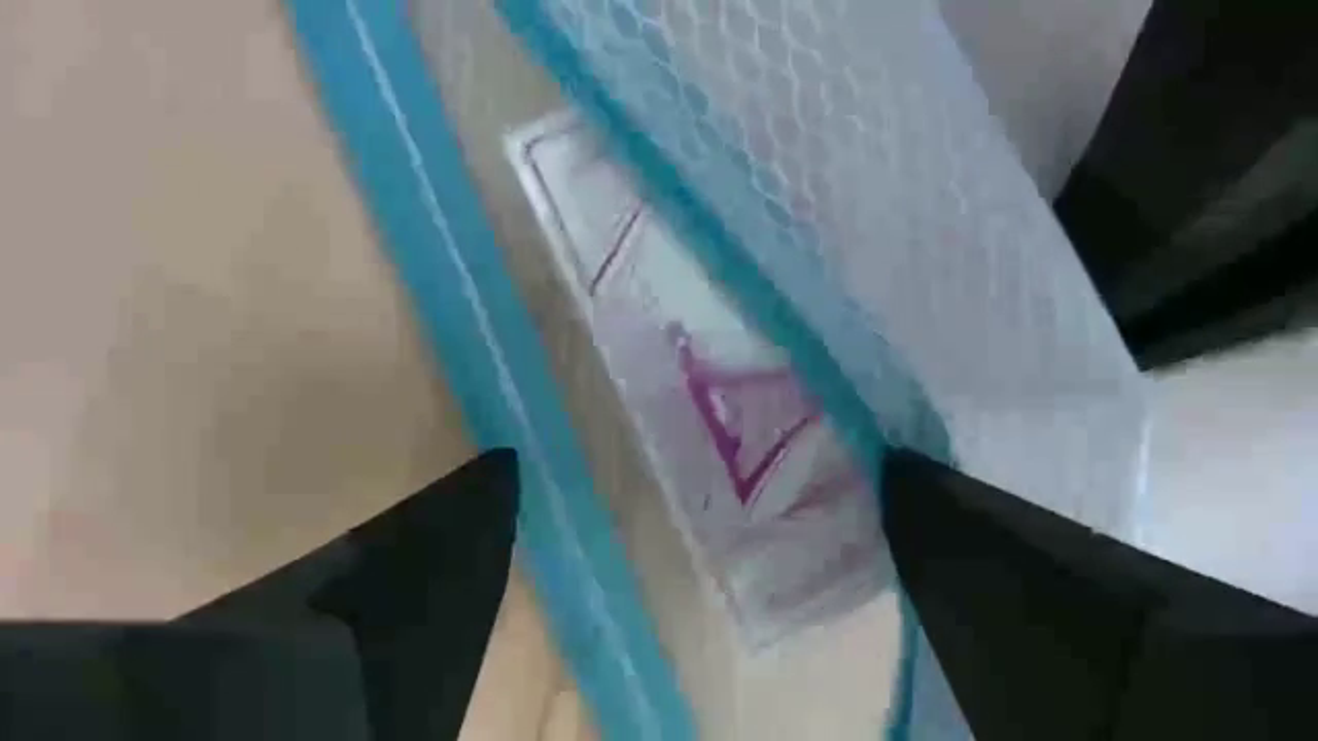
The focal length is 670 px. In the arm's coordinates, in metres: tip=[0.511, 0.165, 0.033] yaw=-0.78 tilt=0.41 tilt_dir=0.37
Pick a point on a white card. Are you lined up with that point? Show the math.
White card: at (709, 445)
Where the gripper would land: (703, 475)
Gap right in the image ≈ 0.001 m
Gap up in the image ≈ 0.006 m
Image right, in the arm's axes = (cos(yaw), sin(yaw)) = (cos(-0.78), sin(-0.78)) = (0.711, -0.703)
Image up, in the arm's axes = (-sin(yaw), cos(yaw)) = (0.703, 0.711)
Move = gap right * image right + gap up * image up = 0.001 * (0.711, -0.703) + 0.006 * (0.703, 0.711) = (0.005, 0.004) m
Target = tip + move = (0.511, 0.165) + (0.005, 0.004) = (0.516, 0.169) m
Length of the move = sqrt(0.005^2 + 0.004^2) = 0.006 m
Lined up (within 0.02 m)? 0.006 < 0.02, so yes
